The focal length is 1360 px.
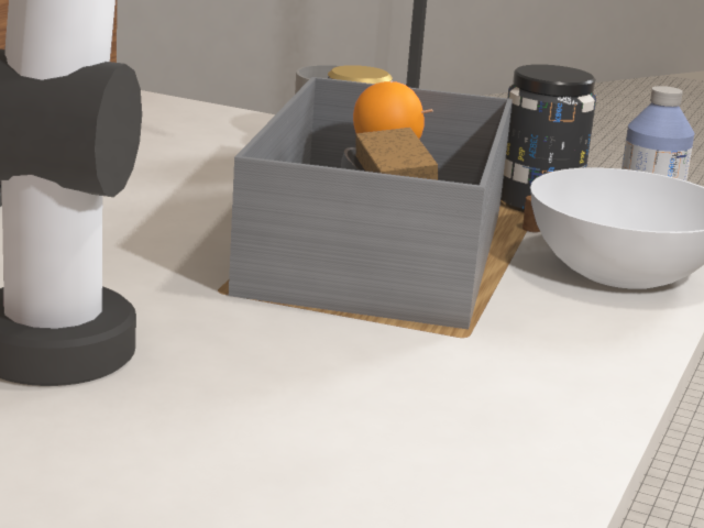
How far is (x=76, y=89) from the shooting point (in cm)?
89.3

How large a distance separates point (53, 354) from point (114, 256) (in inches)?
10.32

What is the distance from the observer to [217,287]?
1141mm

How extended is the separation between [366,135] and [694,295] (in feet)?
1.055

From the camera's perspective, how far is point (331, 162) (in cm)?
138.1

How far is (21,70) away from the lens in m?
0.903

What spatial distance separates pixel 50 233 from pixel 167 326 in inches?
6.28

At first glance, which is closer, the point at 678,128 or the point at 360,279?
the point at 360,279

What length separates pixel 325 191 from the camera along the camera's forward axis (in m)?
1.078

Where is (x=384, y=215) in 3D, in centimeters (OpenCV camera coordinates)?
(2.6, -3.9, 107.6)

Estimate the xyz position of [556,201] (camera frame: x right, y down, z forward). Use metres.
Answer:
(0.192, -0.058, 1.281)

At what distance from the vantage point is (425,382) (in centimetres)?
100.0

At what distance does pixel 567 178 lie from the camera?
1289 millimetres

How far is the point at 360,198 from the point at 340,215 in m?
0.022

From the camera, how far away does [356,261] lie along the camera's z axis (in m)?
1.093

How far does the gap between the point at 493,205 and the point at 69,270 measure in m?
0.437

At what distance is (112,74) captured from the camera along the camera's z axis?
90.2cm

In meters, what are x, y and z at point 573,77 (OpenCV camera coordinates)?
(0.220, -0.185, 1.356)

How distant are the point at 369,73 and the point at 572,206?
9.97 inches
